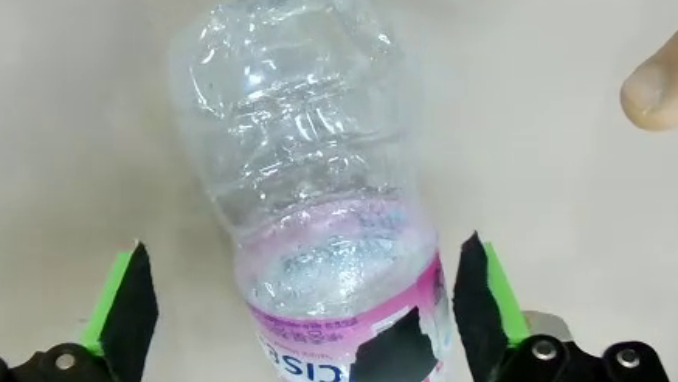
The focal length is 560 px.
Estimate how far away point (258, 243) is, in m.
0.121
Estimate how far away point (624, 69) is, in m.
0.186
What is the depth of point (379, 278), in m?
0.122
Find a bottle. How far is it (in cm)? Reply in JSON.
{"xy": [311, 184], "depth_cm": 11.7}
